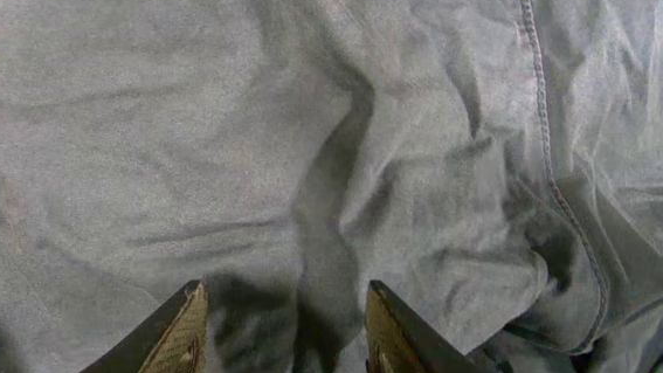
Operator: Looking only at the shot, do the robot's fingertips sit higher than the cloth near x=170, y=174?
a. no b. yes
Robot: a. no
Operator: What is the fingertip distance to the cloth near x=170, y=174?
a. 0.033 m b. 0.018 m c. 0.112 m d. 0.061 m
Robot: d. 0.061 m
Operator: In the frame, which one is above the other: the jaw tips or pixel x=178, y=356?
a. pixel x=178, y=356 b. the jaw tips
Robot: b. the jaw tips
